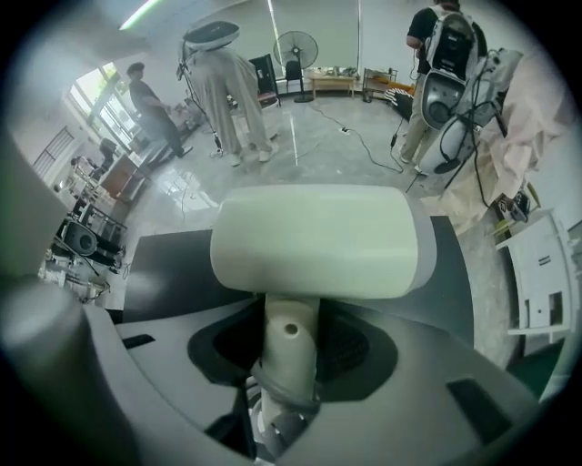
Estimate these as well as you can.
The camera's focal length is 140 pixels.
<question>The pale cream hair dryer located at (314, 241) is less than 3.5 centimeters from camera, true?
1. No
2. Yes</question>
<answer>1. No</answer>
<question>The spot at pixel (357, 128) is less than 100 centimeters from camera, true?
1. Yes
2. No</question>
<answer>2. No</answer>
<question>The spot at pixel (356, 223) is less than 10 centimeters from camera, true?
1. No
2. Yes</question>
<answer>2. Yes</answer>
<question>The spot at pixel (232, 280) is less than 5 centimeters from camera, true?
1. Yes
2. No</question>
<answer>2. No</answer>
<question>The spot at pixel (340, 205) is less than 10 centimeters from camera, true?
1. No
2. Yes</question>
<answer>2. Yes</answer>
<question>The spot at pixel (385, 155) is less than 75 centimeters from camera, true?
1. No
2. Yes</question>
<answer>1. No</answer>
